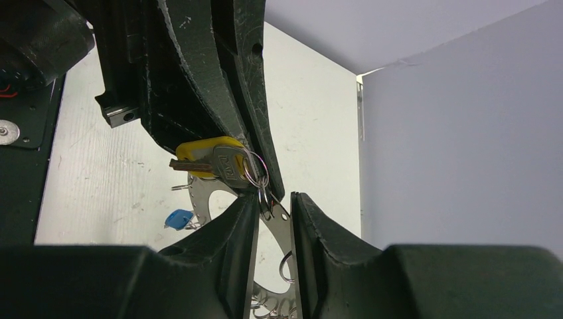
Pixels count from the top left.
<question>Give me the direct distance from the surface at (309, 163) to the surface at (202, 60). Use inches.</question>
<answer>23.0 in</answer>
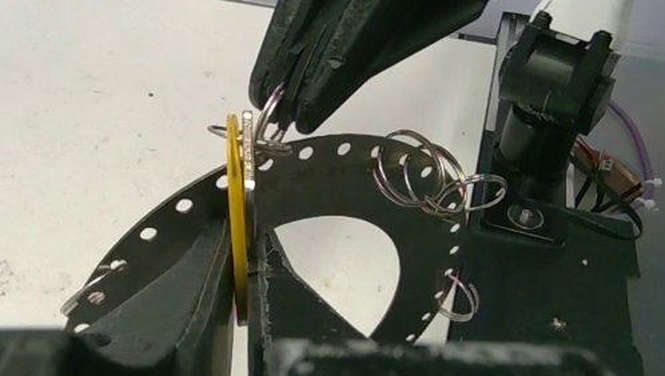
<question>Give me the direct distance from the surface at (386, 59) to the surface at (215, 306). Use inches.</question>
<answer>3.4 in</answer>
